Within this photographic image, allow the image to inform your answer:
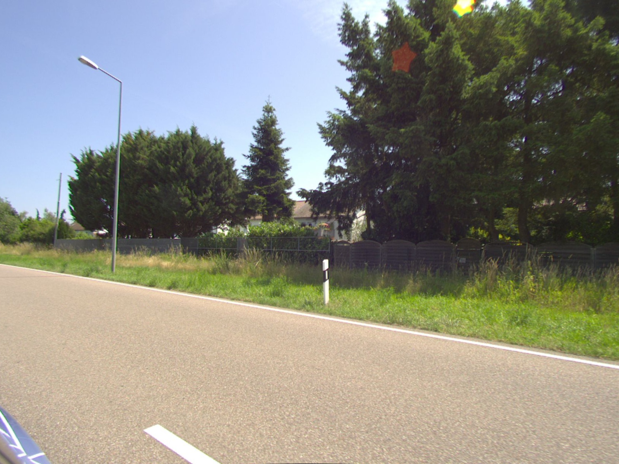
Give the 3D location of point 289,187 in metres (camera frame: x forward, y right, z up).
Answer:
(30.63, -1.59, 3.44)

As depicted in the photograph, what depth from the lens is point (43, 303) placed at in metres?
9.31

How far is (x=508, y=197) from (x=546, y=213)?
19.1 feet

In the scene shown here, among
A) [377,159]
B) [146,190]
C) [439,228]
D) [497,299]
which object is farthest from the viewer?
[146,190]

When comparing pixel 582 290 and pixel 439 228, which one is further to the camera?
pixel 439 228

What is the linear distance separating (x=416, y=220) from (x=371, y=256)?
443cm

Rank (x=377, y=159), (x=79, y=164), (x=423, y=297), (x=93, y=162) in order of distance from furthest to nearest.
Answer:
1. (x=79, y=164)
2. (x=93, y=162)
3. (x=377, y=159)
4. (x=423, y=297)

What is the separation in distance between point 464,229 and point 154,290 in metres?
14.5

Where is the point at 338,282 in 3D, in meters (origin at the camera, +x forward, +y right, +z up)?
(12.65, 0.95, -1.60)

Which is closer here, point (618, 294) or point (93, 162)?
point (618, 294)

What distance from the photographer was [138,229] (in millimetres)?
37647

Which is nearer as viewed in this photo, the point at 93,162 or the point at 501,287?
the point at 501,287

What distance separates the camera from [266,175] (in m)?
30.1

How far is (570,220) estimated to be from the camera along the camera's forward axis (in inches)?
556

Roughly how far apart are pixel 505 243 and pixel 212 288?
1175 centimetres

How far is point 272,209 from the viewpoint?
29517 millimetres

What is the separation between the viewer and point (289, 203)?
30.9m

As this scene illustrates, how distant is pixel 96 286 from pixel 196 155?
18.9 m

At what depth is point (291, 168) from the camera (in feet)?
102

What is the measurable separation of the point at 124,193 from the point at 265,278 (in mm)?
21639

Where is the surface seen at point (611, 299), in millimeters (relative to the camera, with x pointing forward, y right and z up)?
(7860, 6157, -1331)

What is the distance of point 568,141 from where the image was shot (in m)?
11.4

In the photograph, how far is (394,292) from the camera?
36.2 feet
